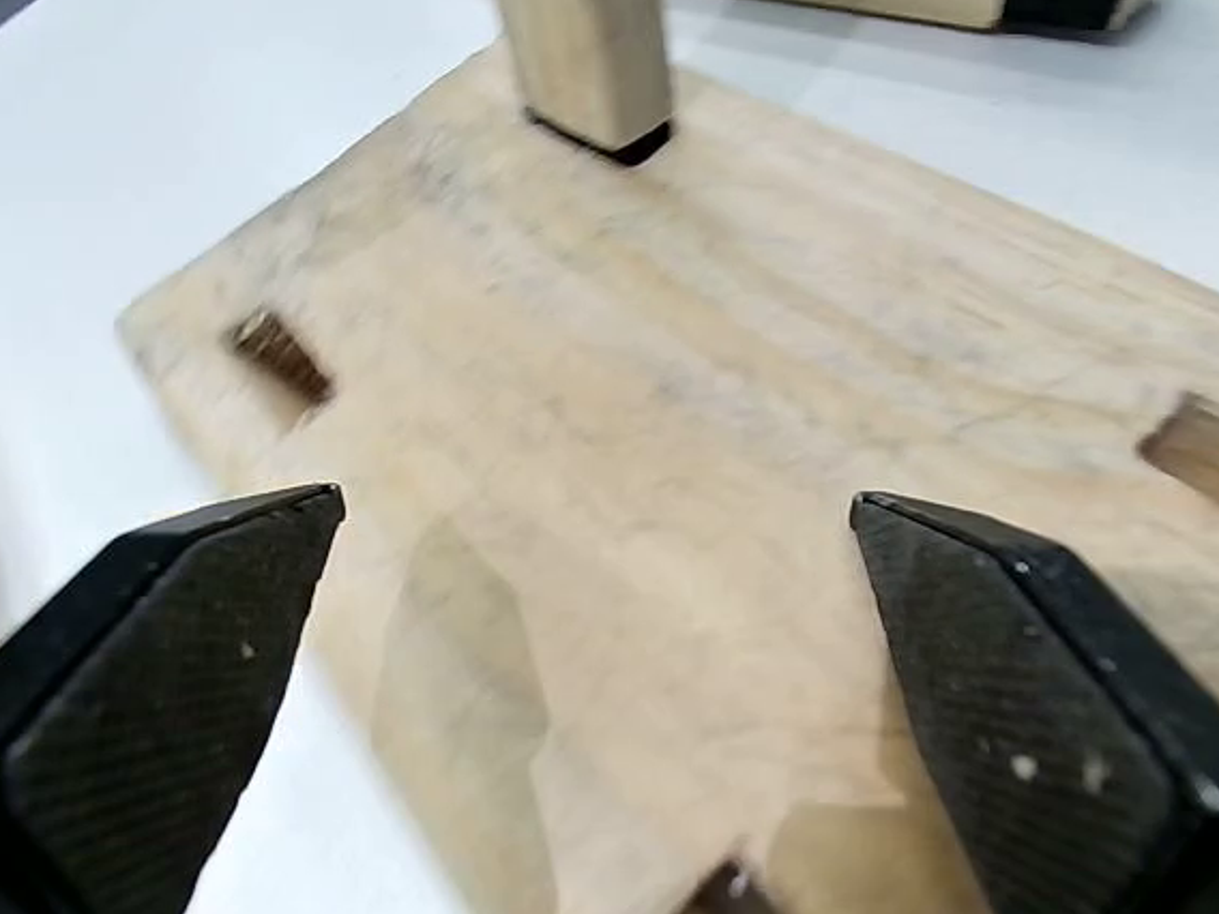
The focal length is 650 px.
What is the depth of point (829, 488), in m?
0.111
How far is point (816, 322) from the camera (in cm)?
12.6
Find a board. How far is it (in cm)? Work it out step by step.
Pixel: (623, 387)
Edges: (372, 731), (1136, 257)
Size in pixels = √((1136 - 372)² + (731 - 257)²) = 899 px
Physical size ≈ 16.2 cm
Distance from the camera = focal length · physical size / size in pixels = 650 · 16.2 / 899 = 11.7 cm
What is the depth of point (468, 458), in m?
0.127
